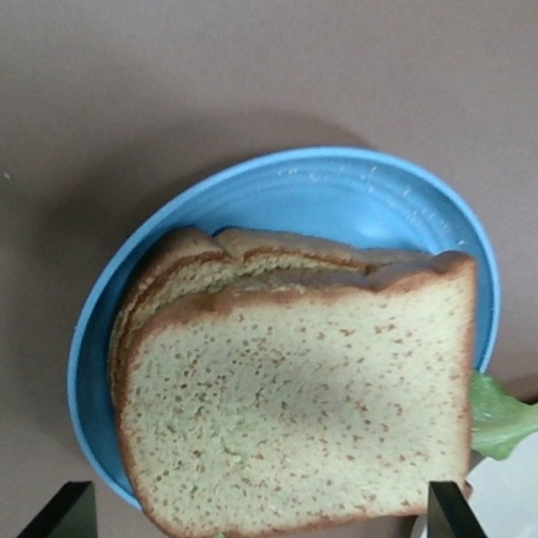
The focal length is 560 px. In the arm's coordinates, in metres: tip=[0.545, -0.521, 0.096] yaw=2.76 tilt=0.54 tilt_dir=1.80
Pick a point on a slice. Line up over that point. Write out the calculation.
Slice: at (296, 400)
Going straight down, the gripper lands at: (234, 413)
Gap right in the image ≈ 0.022 m
Gap up in the image ≈ 0.000 m
Image right, in the arm's axes = (cos(yaw), sin(yaw)) = (cos(2.76), sin(2.76)) = (-0.928, 0.372)
Image up, in the arm's axes = (-sin(yaw), cos(yaw)) = (-0.372, -0.928)
Move = gap right × image right + gap up × image up = 0.022 × (-0.928, 0.372) + 0.000 × (-0.372, -0.928) = (-0.020, 0.008) m
Target = tip + move = (0.545, -0.521) + (-0.020, 0.008) = (0.525, -0.513) m
Length of the move = √((-0.020)² + 0.008²) = 0.022 m
Lined up before moving (within 0.02 m)? 0.022 ≥ 0.02, so no
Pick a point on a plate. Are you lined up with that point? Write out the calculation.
Plate: at (363, 197)
Going straight down, the gripper lands at: (234, 413)
Gap right in the image ≈ 0.074 m
Gap up in the image ≈ 0.046 m
Image right, in the arm's axes = (cos(yaw), sin(yaw)) = (cos(2.76), sin(2.76)) = (-0.928, 0.372)
Image up, in the arm's axes = (-sin(yaw), cos(yaw)) = (-0.372, -0.928)
Move = gap right × image right + gap up × image up = 0.074 × (-0.928, 0.372) + 0.046 × (-0.372, -0.928) = (-0.086, -0.015) m
Target = tip + move = (0.545, -0.521) + (-0.086, -0.015) = (0.459, -0.536) m
Length of the move = √((-0.086)² + (-0.015)²) = 0.087 m
Lined up (within 0.02 m)? 0.087 ≥ 0.02, so no
